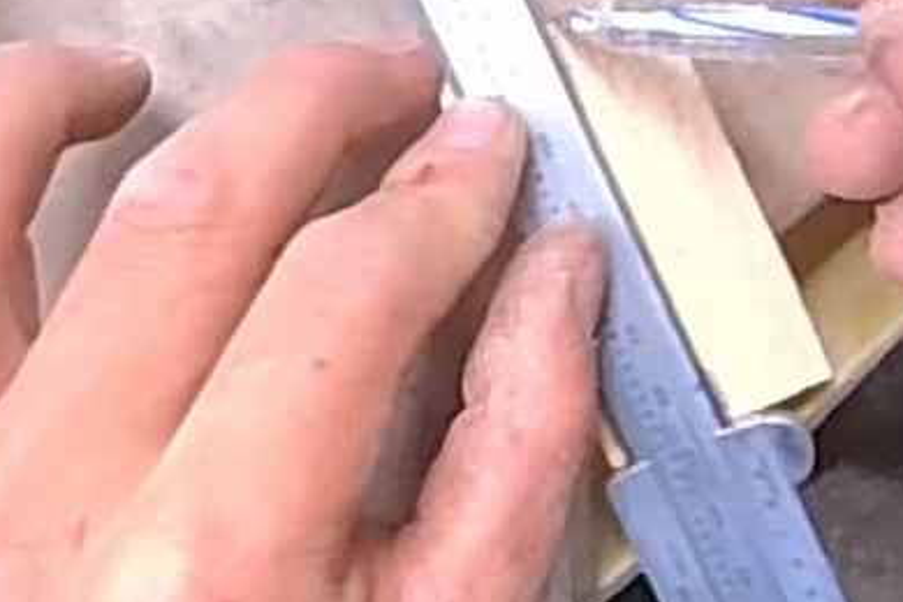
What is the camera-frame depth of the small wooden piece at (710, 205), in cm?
22.0
